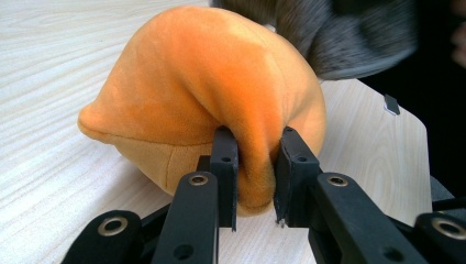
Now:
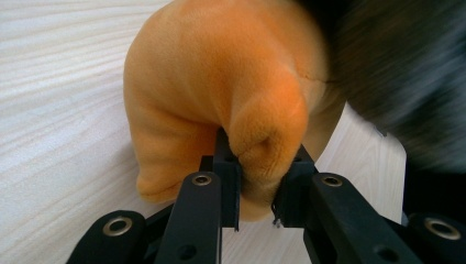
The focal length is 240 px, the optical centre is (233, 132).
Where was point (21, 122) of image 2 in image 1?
[44, 161]
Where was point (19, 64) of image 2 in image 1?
[37, 112]
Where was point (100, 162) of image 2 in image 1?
[115, 184]
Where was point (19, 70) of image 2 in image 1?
[37, 117]
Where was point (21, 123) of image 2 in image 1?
[44, 162]
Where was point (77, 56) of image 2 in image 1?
[84, 96]
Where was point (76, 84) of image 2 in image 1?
hidden
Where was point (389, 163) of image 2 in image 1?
[408, 140]
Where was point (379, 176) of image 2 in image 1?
[398, 155]
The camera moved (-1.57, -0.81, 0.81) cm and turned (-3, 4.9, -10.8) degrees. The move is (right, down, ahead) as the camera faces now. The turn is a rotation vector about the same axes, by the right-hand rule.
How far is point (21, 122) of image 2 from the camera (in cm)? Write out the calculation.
Match in image 1: (44, 161)
Lens distortion: small
Corrected for the turn = (44, 161) rotated by (3, -4.9, 10.8) degrees = (7, 110)
Shift in x = 7 - 21 = -14 px
Pixels from centre = 7 - 233 = -226 px
Depth = (focal length * move right - pixels from centre * move ahead) / shift = (240 * (-1.57) - (-226) * 0.81) / (-14) = (-376.8 - (-183.06)) / (-14) = -193.74 / (-14) = 13.8 cm
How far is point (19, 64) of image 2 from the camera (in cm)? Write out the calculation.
Match in image 1: (37, 112)
Lens distortion: small
Corrected for the turn = (37, 112) rotated by (3, -4.9, 10.8) degrees = (7, 55)
Shift in x = 7 - 19 = -12 px
Pixels from centre = 7 - 233 = -226 px
Depth = (focal length * move right - pixels from centre * move ahead) / shift = (240 * (-1.57) - (-226) * 0.81) / (-12) = (-376.8 - (-183.06)) / (-12) = -193.74 / (-12) = 16.1 cm
